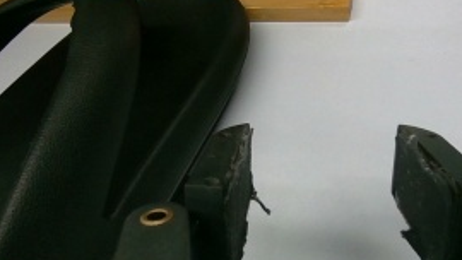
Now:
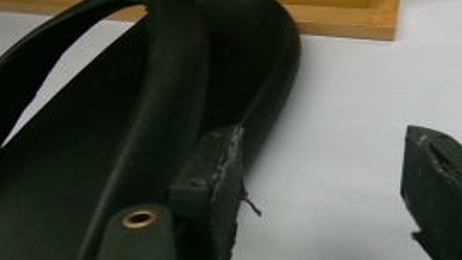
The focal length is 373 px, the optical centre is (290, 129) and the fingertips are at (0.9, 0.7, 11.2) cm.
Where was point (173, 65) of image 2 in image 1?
[95, 60]
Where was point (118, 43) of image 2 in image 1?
[59, 44]
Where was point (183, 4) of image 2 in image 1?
out of view
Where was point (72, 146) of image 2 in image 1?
[6, 153]
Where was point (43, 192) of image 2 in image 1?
out of view
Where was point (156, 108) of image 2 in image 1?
[74, 105]
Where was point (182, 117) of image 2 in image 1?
[105, 112]
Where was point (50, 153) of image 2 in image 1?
out of view
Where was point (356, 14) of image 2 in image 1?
out of view
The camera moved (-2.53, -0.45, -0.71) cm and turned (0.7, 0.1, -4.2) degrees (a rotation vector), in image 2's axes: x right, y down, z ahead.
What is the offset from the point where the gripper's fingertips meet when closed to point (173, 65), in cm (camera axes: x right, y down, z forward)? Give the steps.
Match in image 1: (95, 60)
Lens distortion: small
Corrected for the turn = (95, 60) rotated by (-0.7, -0.1, 4.2) degrees = (100, 51)
Shift in x = 100 - 173 = -73 px
Pixels from centre = 100 - 290 = -190 px
Depth = (focal length * move right - pixels from centre * move ahead) / shift = (373 * (-2.53) - (-190) * (-0.71)) / (-73) = (-943.69 - 134.9) / (-73) = -1078.59 / (-73) = 14.8 cm
Right of the camera = (x - centre x) * depth / focal length = (173 - 290) * 14.8 / 373 = -4.6 cm
Down from the camera = (y - centre y) * depth / focal length = (65 - 129) * 14.8 / 373 = -2.5 cm
Offset = (right, down, depth) - fingertips = (-4.6, -2.5, 14.8) - (0.9, 0.7, 11.2) = (-5.5, -3.2, 3.6) cm
Between the fingers? no
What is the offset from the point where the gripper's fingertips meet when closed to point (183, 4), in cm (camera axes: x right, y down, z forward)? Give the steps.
Match in image 1: out of view, so can't triangulate
Depth ~ 17.7 cm
Right of the camera = (x - centre x) * depth / focal length = (183 - 290) * 17.7 / 373 = -5.1 cm
Down from the camera = (y - centre y) * depth / focal length = (4 - 129) * 17.7 / 373 = -5.9 cm
Offset = (right, down, depth) - fingertips = (-5.1, -5.9, 17.7) - (0.9, 0.7, 11.2) = (-6.0, -6.6, 6.5) cm
Between the fingers? no
